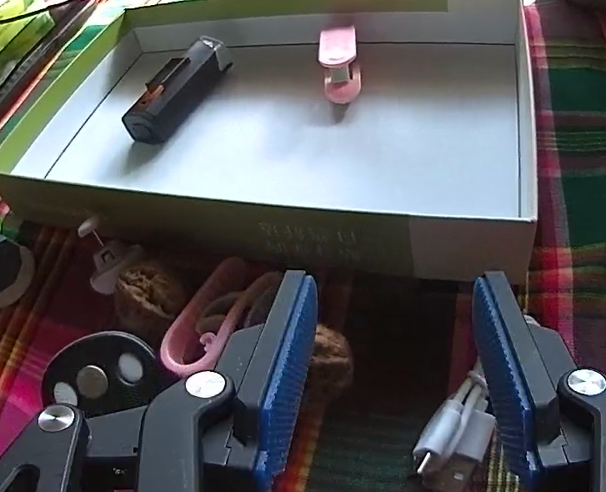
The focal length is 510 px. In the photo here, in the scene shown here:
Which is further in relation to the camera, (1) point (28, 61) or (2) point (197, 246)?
(1) point (28, 61)

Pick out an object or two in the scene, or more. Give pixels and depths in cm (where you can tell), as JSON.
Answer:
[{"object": "white USB cable", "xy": [453, 440]}, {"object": "shallow green-sided box", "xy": [328, 236], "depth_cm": 16.4}, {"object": "pink clip", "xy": [340, 67], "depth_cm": 22.6}, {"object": "pink pin", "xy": [207, 323], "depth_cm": 16.9}, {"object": "walnut", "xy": [329, 369], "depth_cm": 14.2}, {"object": "black disc", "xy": [102, 374], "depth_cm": 15.2}]

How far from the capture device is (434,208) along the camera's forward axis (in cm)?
18.9

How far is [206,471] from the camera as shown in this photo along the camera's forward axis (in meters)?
0.07

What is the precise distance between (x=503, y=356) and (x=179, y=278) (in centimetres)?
11.7

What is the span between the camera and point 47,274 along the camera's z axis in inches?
8.59

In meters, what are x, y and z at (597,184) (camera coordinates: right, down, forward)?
(0.114, -0.021, 0.176)

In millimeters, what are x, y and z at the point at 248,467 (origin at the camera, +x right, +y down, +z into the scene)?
(-9, 34, 74)

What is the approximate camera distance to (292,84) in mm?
253

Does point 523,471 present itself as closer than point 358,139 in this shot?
Yes

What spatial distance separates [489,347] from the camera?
0.10 meters

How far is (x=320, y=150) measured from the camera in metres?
0.22

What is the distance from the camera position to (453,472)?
12.9cm

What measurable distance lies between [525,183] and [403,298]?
0.06 m

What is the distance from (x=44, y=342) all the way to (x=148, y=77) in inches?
6.81

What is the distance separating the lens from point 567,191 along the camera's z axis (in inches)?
7.05

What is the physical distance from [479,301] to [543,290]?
0.06 m

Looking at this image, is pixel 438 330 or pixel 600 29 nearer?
pixel 438 330
